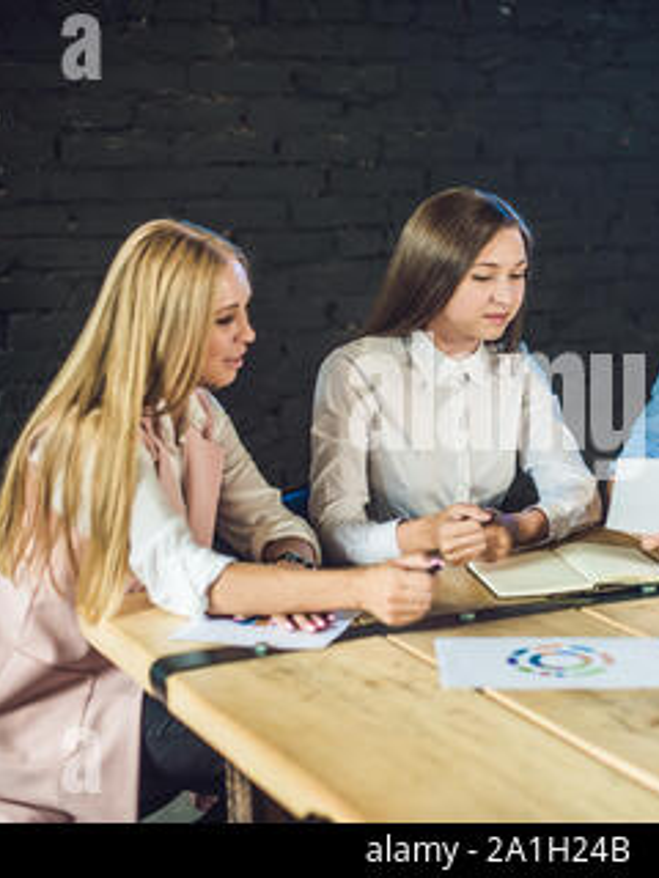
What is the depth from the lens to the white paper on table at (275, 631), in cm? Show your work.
Edge pixels: (172, 637), (347, 630)
Physical size parallel to the image plane ≈ 24.8 cm
Apparent size = √((347 − 172)² + (637 − 630)²) = 175 px
Focal length ≈ 1340 px
Depth = focal length × physical size ÷ apparent size = 1340 × 24.8 ÷ 175 = 189.9 cm
